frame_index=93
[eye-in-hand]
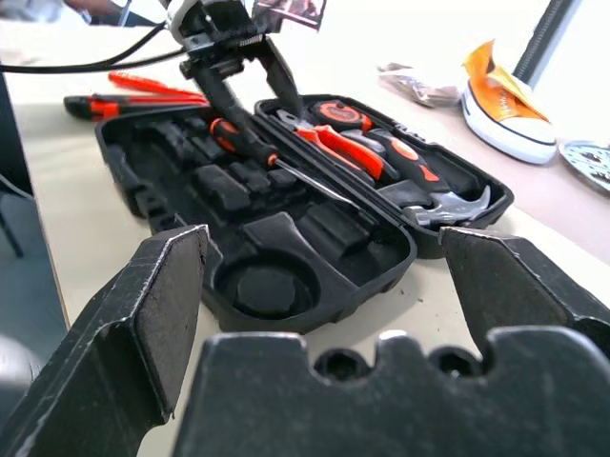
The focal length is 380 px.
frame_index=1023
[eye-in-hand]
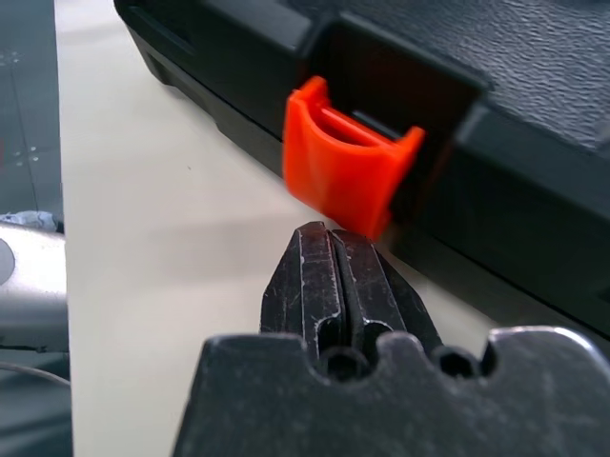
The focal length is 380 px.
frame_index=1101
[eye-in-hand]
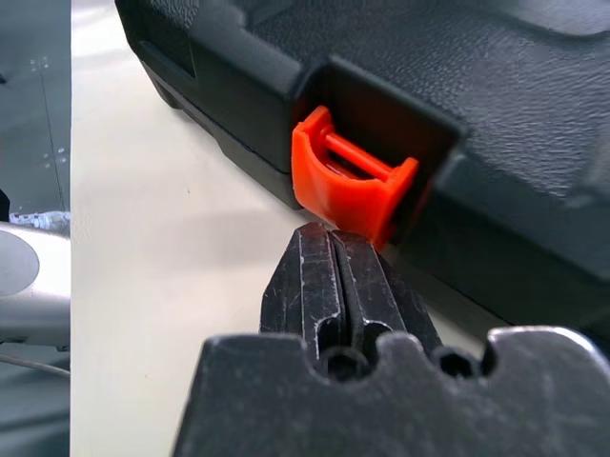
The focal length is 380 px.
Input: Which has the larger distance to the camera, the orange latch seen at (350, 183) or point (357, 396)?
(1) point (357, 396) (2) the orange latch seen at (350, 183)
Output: (2)
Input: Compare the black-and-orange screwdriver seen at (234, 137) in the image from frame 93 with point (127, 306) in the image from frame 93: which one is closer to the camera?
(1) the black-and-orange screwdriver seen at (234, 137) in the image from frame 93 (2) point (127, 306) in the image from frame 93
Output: (2)
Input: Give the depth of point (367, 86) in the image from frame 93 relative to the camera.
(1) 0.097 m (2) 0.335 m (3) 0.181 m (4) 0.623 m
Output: (4)
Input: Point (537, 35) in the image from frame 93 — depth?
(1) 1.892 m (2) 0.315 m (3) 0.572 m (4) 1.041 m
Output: (3)
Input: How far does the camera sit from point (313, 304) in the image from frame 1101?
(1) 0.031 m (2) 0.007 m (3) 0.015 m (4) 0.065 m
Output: (4)
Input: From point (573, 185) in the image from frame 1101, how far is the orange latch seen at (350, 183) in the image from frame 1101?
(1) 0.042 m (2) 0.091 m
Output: (1)
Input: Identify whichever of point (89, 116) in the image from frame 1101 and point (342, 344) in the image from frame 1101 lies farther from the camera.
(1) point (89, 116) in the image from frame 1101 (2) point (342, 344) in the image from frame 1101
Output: (1)
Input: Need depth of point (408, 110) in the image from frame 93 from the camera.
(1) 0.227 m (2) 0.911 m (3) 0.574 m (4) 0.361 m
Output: (3)
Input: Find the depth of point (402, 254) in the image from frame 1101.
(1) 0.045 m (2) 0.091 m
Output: (2)
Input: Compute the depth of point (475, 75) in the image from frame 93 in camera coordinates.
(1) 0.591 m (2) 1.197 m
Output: (1)
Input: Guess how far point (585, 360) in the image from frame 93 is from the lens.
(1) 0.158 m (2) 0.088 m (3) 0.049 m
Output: (3)
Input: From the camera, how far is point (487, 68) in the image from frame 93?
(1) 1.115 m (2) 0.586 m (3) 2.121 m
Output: (2)
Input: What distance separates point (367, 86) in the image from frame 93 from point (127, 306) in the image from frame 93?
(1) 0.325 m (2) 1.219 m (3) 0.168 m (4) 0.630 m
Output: (4)
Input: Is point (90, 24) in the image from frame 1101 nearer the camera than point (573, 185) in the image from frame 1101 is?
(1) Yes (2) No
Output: (2)
